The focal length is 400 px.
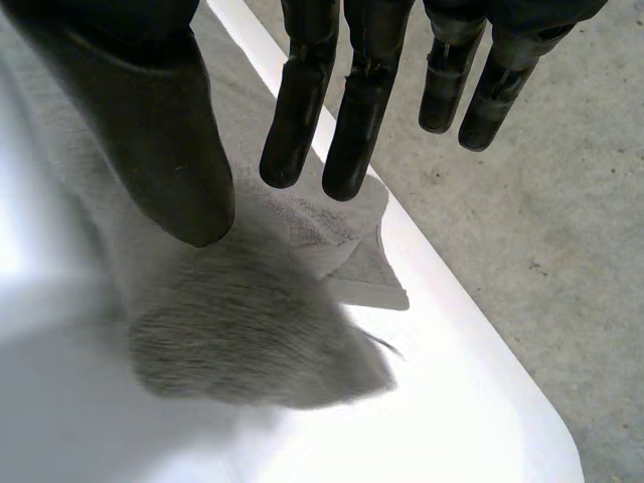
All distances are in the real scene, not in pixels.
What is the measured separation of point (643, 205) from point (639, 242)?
49mm

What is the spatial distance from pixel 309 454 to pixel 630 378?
57.6 centimetres

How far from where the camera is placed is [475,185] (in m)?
0.62

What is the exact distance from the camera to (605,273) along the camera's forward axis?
1.825ft

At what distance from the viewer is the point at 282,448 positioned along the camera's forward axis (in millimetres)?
196

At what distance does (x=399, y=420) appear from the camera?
0.929 feet

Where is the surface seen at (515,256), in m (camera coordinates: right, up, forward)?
(0.303, -0.027, 0.607)

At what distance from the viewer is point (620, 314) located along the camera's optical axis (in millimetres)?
553

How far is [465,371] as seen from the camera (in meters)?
0.42

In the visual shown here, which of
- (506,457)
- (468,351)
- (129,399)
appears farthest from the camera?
(468,351)

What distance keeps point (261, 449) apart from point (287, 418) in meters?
0.03

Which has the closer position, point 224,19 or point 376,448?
point 376,448

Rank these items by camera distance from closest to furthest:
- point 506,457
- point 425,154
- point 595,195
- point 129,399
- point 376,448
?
point 129,399
point 376,448
point 506,457
point 595,195
point 425,154

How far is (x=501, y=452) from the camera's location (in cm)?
37.9

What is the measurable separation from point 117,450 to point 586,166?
0.63 metres

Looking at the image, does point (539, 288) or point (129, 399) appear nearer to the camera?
point (129, 399)

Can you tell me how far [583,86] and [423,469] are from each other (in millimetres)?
543

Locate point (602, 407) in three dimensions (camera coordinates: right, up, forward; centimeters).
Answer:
(41.7, -24.8, 57.7)

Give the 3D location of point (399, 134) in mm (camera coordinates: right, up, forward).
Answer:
(136, 174, 664)

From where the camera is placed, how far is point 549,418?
557mm

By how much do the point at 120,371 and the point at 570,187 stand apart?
1.999 feet

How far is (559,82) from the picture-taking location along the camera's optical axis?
553 millimetres

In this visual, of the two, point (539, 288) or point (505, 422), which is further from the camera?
point (539, 288)
